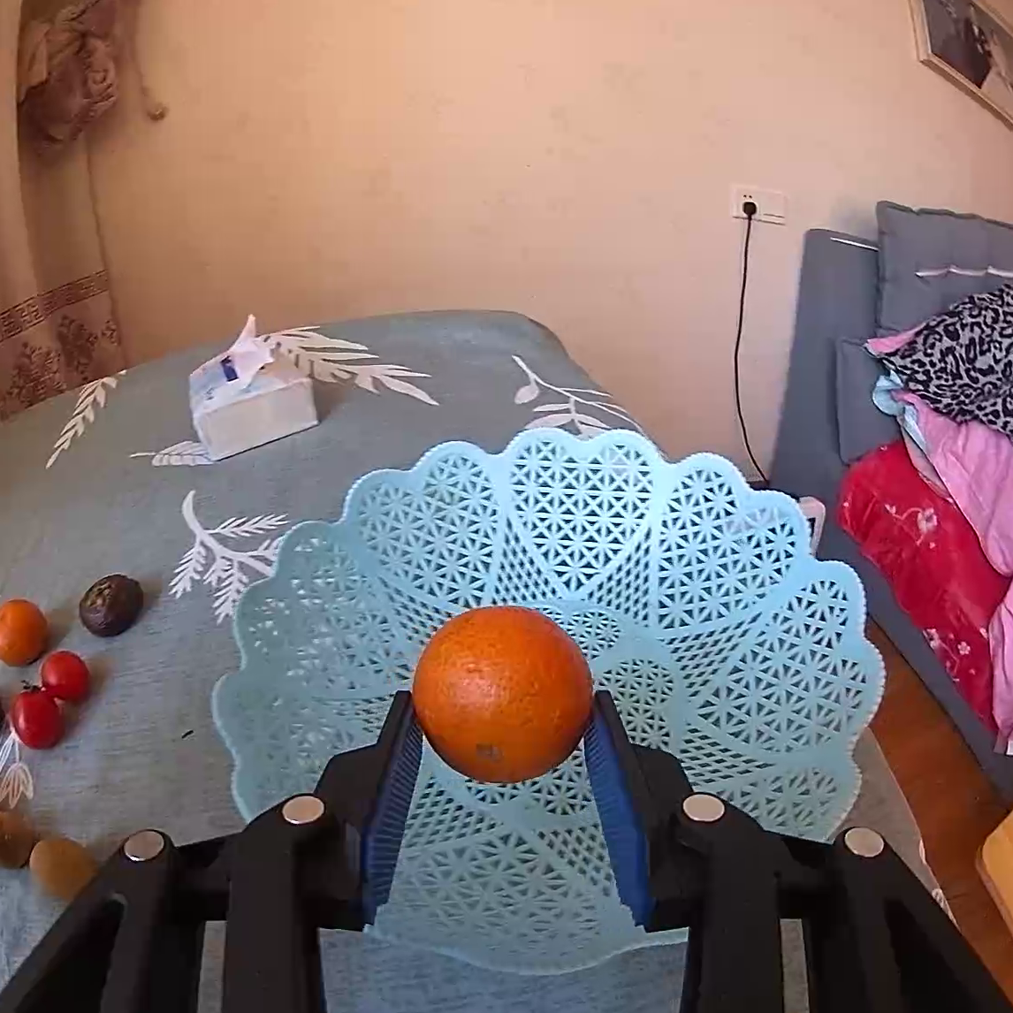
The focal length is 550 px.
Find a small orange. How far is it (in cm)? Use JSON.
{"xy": [501, 692], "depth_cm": 10.1}
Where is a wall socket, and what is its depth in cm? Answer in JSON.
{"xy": [771, 205], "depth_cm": 103.0}
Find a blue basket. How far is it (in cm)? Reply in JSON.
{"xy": [727, 644], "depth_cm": 20.1}
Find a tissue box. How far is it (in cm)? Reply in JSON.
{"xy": [275, 405], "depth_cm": 37.7}
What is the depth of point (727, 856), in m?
0.064
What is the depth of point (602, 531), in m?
0.248
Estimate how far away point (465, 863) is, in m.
0.151
